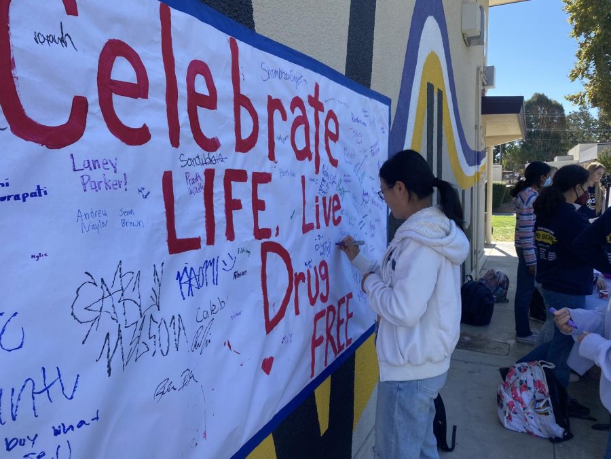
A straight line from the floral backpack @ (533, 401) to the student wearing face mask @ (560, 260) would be 3 feet long.
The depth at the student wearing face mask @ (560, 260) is 12 feet.
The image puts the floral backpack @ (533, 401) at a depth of 11 feet.
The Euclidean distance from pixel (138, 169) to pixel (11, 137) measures 1 foot.
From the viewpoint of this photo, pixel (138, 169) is 6 feet away.
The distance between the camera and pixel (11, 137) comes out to 5 feet.
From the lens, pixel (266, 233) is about 7 feet away.
